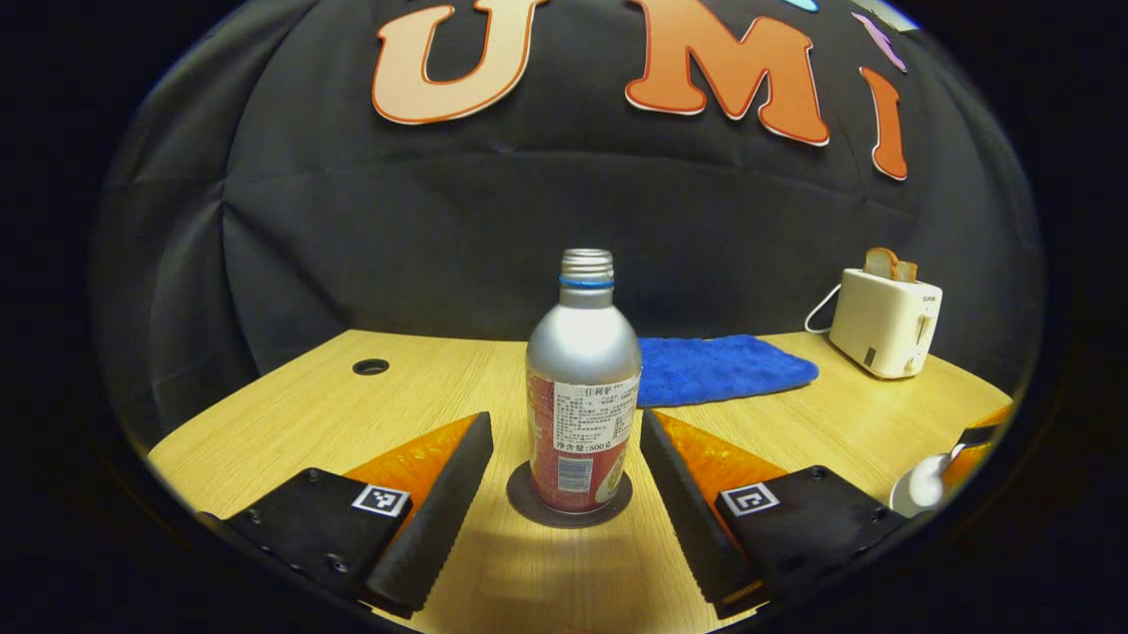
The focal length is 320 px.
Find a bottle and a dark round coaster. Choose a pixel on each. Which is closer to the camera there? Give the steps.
Bottle: at (584, 344), depth ≈ 13.3 cm
Dark round coaster: at (526, 504), depth ≈ 16.6 cm
Depths: 13.3 < 16.6
Closer to the camera: bottle
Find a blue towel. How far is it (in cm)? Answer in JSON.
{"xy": [731, 366], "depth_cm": 34.7}
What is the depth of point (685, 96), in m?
0.342
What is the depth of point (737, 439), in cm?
22.9
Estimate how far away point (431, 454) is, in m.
0.108
